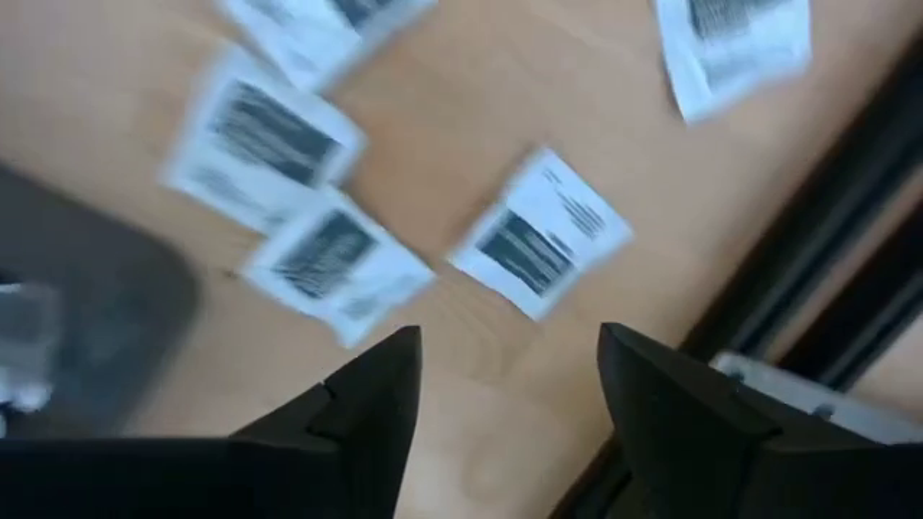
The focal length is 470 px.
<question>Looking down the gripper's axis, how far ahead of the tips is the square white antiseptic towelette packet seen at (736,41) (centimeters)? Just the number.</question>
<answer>8.2</answer>
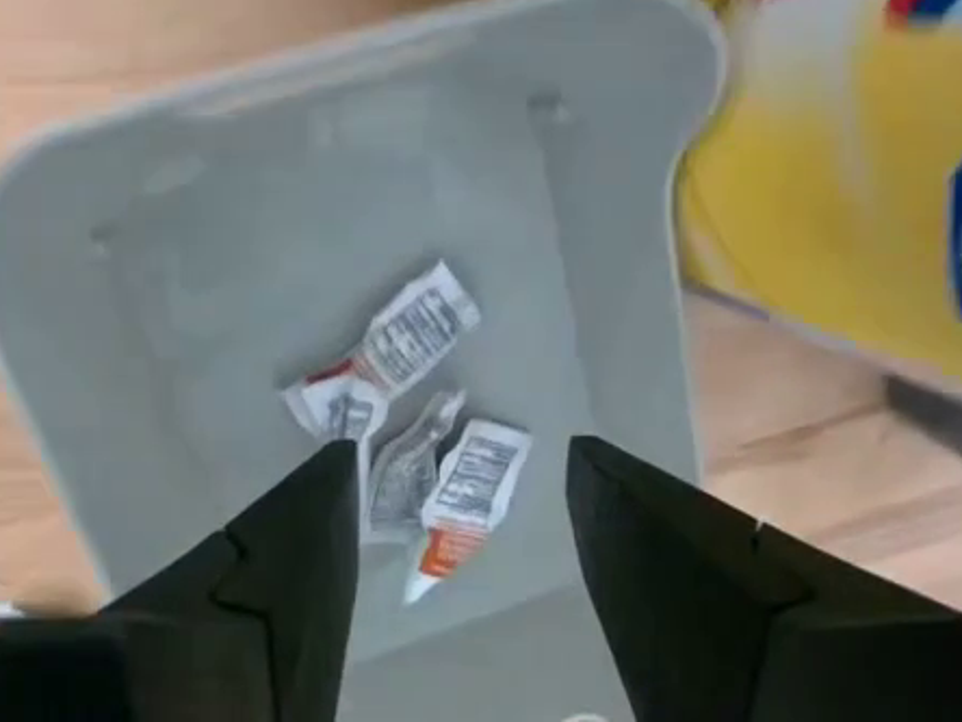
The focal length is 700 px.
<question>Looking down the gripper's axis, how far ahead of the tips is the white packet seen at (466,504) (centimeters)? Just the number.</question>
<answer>10.1</answer>
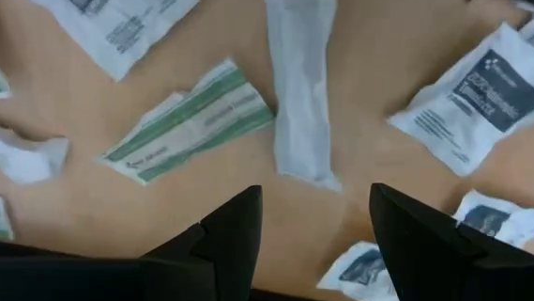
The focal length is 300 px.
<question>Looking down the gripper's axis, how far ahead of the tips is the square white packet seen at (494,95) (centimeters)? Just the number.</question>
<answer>2.6</answer>
